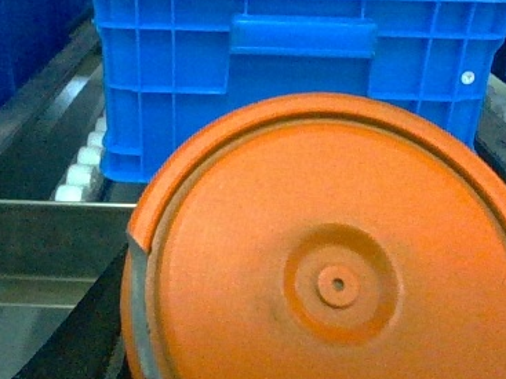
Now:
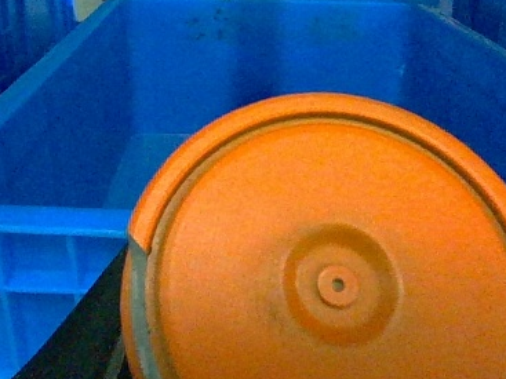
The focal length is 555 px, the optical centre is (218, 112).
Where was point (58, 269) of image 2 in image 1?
[165, 16]
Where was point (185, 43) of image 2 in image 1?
out of view
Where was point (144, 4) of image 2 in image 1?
out of view
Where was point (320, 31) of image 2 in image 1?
out of view
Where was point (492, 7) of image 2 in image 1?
out of view
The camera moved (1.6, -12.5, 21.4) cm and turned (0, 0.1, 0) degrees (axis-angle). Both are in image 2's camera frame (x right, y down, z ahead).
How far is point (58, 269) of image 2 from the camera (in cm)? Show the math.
Same point in image 1: (165, 16)
Lens distortion: small
With the camera's turn undone = (165, 16) rotated by (0, -0.1, 0) degrees = (164, 16)
Shift in y = 16 − 269 = -253 px
Pixels from centre = 16 − 112 = -96 px
Depth = (focal length × move down − pixels from centre × move ahead) ÷ shift = (555 × (-12.5) − (-96) × 21.4) ÷ (-253) = (-6937.5 − (-2054.4)) ÷ (-253) = -4883.1 ÷ (-253) = 19.3 cm
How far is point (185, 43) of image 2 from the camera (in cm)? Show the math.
Same point in image 1: out of view, so can't triangulate
Depth by eye ≈ 58.7 cm
